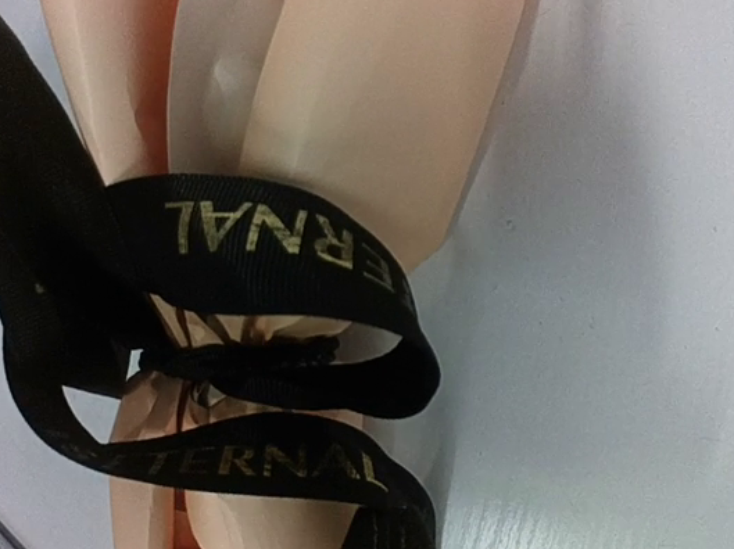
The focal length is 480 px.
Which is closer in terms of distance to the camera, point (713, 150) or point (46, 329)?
point (46, 329)

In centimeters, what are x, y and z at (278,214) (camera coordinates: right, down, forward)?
(-1.6, -1.1, 8.6)

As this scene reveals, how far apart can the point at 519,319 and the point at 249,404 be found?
0.08m

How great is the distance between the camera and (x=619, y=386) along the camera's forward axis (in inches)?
4.83

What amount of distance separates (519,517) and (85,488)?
0.696 ft

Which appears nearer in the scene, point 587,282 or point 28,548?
point 587,282

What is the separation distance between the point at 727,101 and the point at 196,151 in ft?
0.50

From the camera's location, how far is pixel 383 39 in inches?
3.42

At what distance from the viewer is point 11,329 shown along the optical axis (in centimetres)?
8.0

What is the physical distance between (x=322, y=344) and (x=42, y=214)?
0.217ft

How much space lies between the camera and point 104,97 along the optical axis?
0.08 metres

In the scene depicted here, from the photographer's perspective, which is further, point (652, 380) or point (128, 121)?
point (652, 380)

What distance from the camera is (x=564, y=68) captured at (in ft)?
0.44

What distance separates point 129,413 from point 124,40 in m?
0.09

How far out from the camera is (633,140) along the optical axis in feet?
0.41

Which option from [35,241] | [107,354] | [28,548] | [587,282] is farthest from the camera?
[28,548]

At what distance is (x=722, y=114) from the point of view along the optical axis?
11.5cm

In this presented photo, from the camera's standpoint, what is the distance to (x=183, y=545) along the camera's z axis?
0.11 metres

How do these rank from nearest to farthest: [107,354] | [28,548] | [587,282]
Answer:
1. [107,354]
2. [587,282]
3. [28,548]

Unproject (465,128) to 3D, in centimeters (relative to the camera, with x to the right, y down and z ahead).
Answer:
(2.3, -3.5, 10.8)

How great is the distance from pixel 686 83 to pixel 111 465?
0.19 metres

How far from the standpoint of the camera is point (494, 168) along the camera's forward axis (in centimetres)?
14.1

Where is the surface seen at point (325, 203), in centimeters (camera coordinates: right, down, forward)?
(-0.8, -1.4, 9.2)
